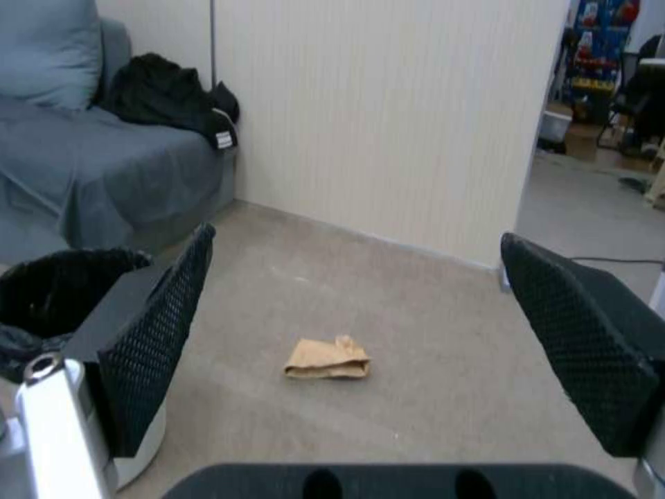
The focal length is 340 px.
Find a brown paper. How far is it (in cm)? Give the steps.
Position in the image: (315, 359)
Opposite edges: (290, 357), (367, 356)
Span in the image = √((367 − 290)² + (357 − 356)²) = 77 px
True span ≈ 18.7 cm
Distance from the camera = focal length × true span ÷ span in the image = 340 × 18.7 ÷ 77 = 82.6 cm
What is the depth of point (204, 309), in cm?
98.2
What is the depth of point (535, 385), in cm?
89.4
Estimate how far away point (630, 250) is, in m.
1.72
